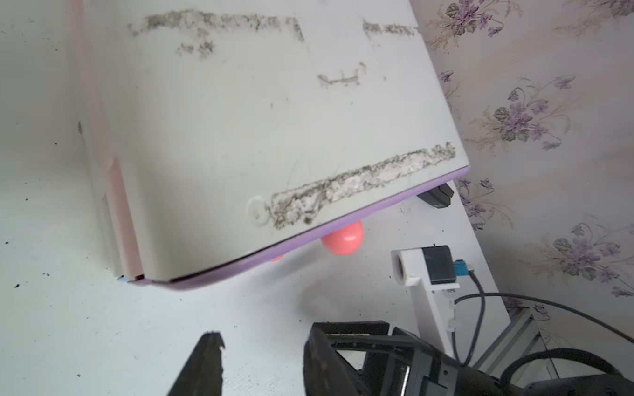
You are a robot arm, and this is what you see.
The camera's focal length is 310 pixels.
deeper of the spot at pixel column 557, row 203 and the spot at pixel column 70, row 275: the spot at pixel column 557, row 203
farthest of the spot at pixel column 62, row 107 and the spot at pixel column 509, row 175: the spot at pixel column 509, row 175
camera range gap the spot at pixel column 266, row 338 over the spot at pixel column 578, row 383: 8 cm
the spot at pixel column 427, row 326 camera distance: 32 cm
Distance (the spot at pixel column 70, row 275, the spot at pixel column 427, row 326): 32 cm
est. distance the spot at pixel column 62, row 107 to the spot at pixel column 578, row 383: 46 cm
